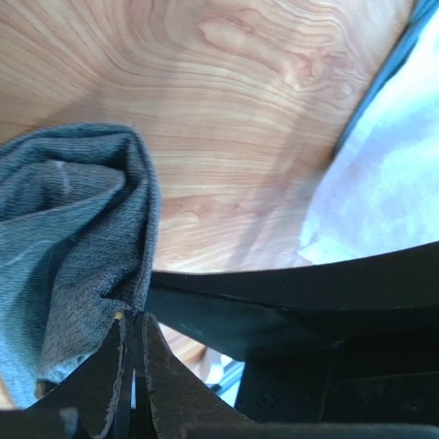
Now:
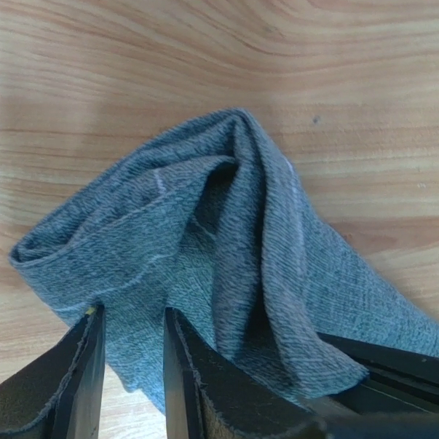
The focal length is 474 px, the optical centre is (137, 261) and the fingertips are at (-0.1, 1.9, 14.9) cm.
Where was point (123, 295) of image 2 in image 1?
[4, 270]
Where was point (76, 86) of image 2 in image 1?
out of view
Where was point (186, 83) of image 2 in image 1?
[62, 82]
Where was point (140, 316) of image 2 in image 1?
[8, 288]
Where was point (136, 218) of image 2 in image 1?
[55, 215]
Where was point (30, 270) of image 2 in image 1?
out of view
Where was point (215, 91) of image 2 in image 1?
[79, 93]
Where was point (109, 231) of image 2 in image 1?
[25, 221]
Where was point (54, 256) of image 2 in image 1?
out of view
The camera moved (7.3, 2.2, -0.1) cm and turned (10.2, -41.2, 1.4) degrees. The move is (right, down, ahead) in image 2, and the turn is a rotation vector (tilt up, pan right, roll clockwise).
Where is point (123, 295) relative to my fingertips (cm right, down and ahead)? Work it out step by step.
Same point in image 1: (4, 270)
Lens distortion: small
With the camera's turn undone = (4, 270) rotated by (-10.2, 41.2, -1.4) degrees = (367, 362)
Disparity in x = 367 - 123 = 244 px
Pixels from centre = 367 - 137 = 230 px
Depth = (focal length * move right - pixels from centre * move ahead) / disparity = (474 * 7.3 - 230 * (-0.1)) / 244 = (3460.2 - (-23)) / 244 = 3483.2 / 244 = 14.3 cm
Right of the camera = (x - centre x) * depth / focal length = (123 - 137) * 14.3 / 474 = -0.4 cm
Down from the camera = (y - centre y) * depth / focal length = (295 - 261) * 14.3 / 474 = 1.0 cm
From the fingertips = (right, down, depth) - fingertips = (-0.4, 1.0, 14.3) - (-0.1, 1.9, 14.9) = (-0.3, -0.9, -0.6) cm
Between the fingers? maybe
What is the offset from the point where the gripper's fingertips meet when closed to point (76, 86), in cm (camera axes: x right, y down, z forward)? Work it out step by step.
Same point in image 1: out of view, so can't triangulate
Estimated depth: about 13.9 cm
Right of the camera = (x - centre x) * depth / focal length = (76 - 137) * 13.9 / 474 = -1.8 cm
Down from the camera = (y - centre y) * depth / focal length = (86 - 261) * 13.9 / 474 = -5.1 cm
From the fingertips = (right, down, depth) - fingertips = (-1.8, -5.1, 13.9) - (-0.1, 1.9, 14.9) = (-1.7, -7.0, -1.0) cm
Between the fingers? no
